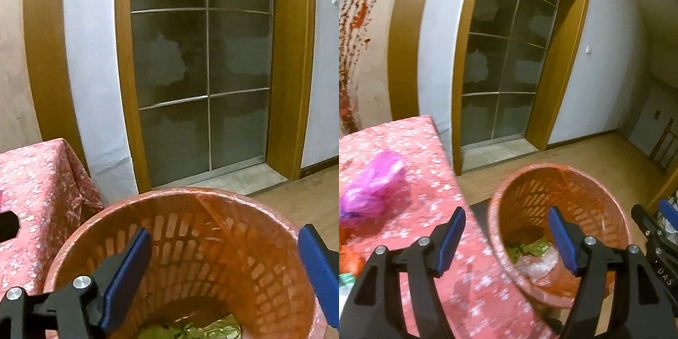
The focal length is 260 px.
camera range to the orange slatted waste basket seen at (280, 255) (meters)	0.3
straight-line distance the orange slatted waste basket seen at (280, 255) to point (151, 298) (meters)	0.2
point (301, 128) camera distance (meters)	1.4
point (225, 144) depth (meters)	1.6
